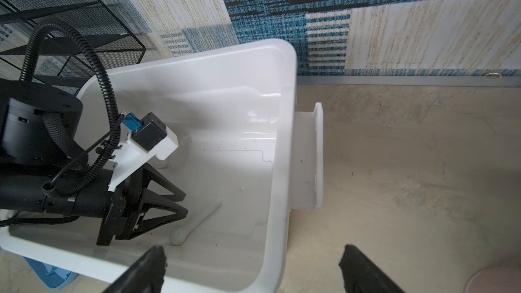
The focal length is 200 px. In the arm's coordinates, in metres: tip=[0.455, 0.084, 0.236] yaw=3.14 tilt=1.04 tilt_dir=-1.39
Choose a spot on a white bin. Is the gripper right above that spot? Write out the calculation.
White bin: at (219, 94)
Going straight down, the gripper lands at: (272, 263)
Gap right in the image ≈ -0.076 m
Gap up in the image ≈ 0.204 m
Image right, in the arm's axes = (cos(yaw), sin(yaw)) = (cos(3.14), sin(3.14)) = (-1.000, 0.002)
Image up, in the arm's axes = (-sin(yaw), cos(yaw)) = (-0.002, -1.000)
Move = gap right × image right + gap up × image up = -0.076 × (-1.000, 0.002) + 0.204 × (-0.002, -1.000) = (0.076, -0.204) m
Goal = tip + move = (0.455, 0.084) + (0.076, -0.204) = (0.531, -0.120) m
Length of the move = √(0.076² + (-0.204)²) = 0.218 m
Lined up (within 0.02 m)? 0.218 ≥ 0.02, so no
